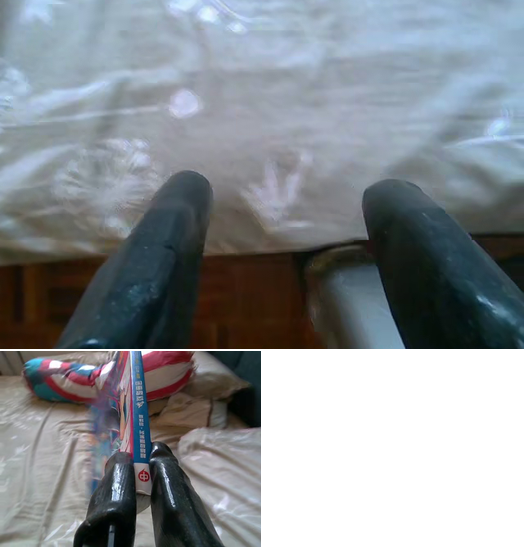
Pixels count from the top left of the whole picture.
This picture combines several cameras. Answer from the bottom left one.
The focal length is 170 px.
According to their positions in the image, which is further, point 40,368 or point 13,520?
point 40,368

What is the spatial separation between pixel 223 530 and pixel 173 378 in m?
0.521

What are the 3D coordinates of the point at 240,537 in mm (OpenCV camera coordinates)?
(205, 164, 295)

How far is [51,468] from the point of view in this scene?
1.803 feet

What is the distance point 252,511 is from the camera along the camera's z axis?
31.7cm

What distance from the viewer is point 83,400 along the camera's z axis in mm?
841

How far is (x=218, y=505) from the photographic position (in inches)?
13.92

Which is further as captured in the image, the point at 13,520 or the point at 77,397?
the point at 77,397

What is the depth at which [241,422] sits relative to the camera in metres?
0.762

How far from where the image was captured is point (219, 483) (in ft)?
1.263

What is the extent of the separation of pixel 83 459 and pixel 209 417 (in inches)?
22.50

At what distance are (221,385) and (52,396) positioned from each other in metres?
0.841

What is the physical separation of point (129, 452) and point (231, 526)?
336 mm

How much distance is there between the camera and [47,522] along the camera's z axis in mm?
410

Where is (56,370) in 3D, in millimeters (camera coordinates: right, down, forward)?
(-369, -397, 832)

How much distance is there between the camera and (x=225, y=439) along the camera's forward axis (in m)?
0.486

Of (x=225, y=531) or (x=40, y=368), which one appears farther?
(x=40, y=368)
